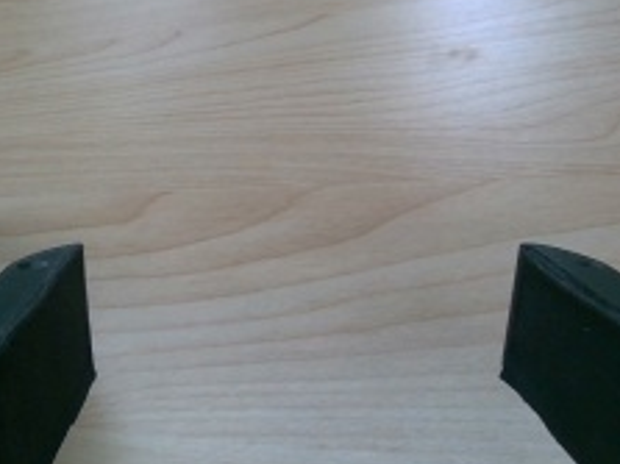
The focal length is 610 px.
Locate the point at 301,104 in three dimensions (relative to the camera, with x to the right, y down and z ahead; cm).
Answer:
(-0.4, -4.8, 22.8)

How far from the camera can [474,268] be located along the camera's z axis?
6.87 inches

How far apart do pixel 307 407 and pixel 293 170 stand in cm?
8.4

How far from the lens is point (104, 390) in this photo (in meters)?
0.17

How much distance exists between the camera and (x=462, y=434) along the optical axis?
148 millimetres

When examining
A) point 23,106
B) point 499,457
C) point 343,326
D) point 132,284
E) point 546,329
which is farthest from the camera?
point 23,106

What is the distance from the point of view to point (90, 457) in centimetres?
15.7

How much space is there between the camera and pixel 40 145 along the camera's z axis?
24.0 cm

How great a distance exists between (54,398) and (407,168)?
144mm

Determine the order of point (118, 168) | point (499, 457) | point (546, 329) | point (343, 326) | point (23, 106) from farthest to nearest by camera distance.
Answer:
point (23, 106) > point (118, 168) > point (343, 326) > point (499, 457) > point (546, 329)

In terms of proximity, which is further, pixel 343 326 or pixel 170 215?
pixel 170 215

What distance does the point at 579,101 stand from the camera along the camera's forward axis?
20.5 cm

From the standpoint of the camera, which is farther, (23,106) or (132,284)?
(23,106)

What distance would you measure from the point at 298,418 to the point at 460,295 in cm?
5.5

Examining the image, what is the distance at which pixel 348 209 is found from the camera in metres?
0.19

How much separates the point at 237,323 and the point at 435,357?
5.6 cm

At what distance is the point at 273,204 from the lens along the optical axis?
0.658ft

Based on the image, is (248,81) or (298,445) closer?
(298,445)

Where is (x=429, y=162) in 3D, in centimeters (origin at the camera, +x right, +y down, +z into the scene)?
(3.8, -2.2, 20.0)

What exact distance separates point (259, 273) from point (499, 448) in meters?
0.08

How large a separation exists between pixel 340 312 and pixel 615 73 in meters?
0.12

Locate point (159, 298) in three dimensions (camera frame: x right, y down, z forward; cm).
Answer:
(-4.7, 2.1, 18.5)

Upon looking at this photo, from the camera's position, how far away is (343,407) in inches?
6.13
